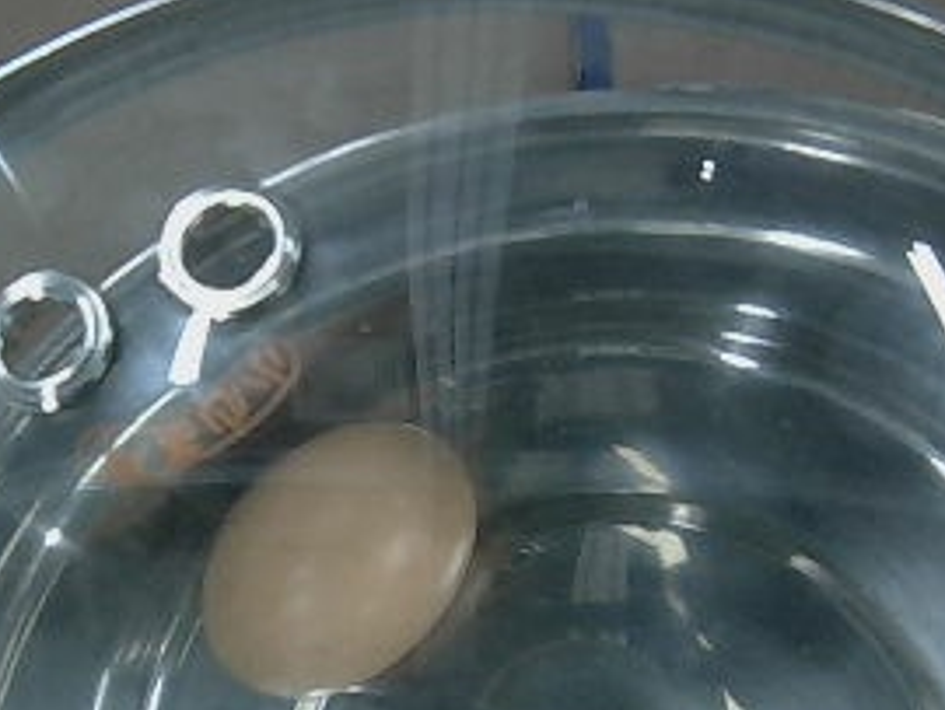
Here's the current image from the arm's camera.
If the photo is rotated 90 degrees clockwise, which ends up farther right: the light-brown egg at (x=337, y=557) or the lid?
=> the lid
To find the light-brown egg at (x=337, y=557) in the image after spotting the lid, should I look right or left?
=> left
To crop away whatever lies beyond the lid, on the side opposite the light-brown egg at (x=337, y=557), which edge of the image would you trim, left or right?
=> right
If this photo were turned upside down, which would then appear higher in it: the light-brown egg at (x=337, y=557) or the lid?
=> the light-brown egg
